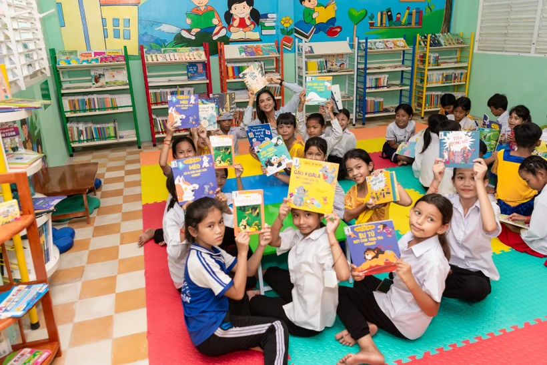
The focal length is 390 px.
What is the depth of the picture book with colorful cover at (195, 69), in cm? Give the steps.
Opposite edges: (186, 70), (206, 70)
Real span: about 32.7 cm
Span in pixels = 206 - 186 = 20 px
Distance from the camera = focal length * real span / span in pixels = 390 * 32.7 / 20 = 637.7 cm
